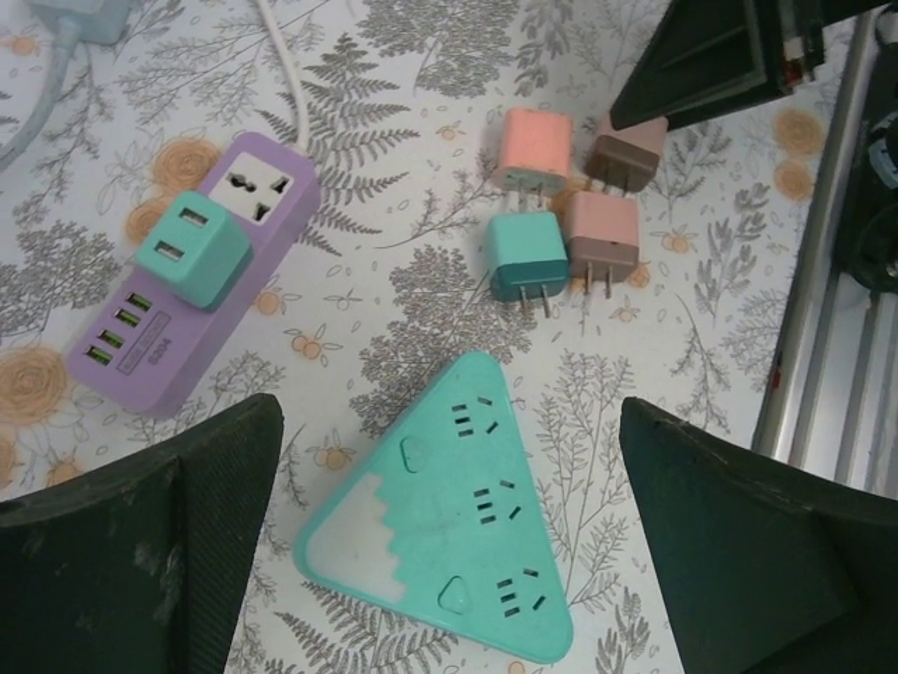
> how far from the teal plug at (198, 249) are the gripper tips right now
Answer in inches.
5.8 inches
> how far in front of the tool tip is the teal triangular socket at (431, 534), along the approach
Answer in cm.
1.1 centimeters
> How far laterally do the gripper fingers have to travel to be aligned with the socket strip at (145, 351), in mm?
left: 147 millimeters
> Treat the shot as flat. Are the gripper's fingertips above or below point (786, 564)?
above
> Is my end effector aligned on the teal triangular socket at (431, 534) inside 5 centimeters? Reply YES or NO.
NO
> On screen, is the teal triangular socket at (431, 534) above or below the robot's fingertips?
below
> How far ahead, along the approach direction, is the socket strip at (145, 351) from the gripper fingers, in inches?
3.2 inches
